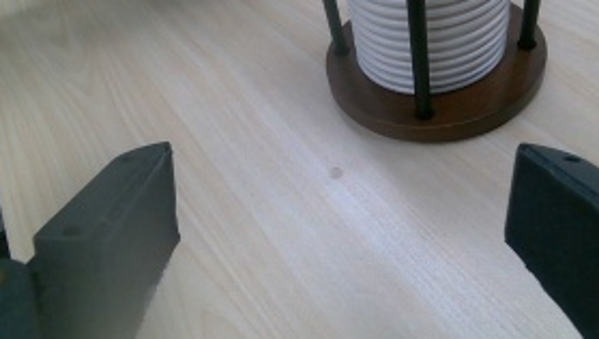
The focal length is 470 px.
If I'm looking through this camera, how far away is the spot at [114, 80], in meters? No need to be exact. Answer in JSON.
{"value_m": 0.30}
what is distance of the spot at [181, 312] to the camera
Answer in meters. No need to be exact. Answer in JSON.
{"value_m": 0.20}
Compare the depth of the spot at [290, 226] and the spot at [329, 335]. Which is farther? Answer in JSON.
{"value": "spot at [290, 226]"}
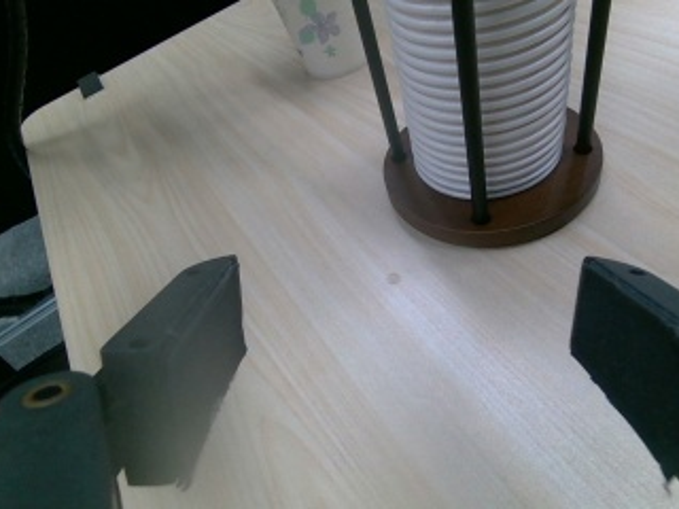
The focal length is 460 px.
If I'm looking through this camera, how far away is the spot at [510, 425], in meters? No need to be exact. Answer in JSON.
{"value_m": 0.16}
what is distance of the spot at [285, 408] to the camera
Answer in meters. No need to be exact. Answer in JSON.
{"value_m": 0.19}
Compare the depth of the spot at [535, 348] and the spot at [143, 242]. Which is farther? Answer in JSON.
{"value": "spot at [143, 242]"}
